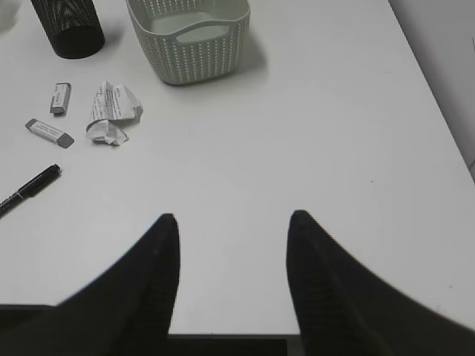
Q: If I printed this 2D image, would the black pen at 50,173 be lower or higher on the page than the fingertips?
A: higher
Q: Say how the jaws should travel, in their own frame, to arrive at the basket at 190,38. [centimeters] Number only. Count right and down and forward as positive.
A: -5.2, -2.5, +40.8
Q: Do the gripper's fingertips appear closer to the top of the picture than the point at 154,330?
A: yes
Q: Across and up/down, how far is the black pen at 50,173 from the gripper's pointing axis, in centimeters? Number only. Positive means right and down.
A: -20.1, +10.5
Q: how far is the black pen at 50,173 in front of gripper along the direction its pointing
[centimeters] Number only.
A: 27.2
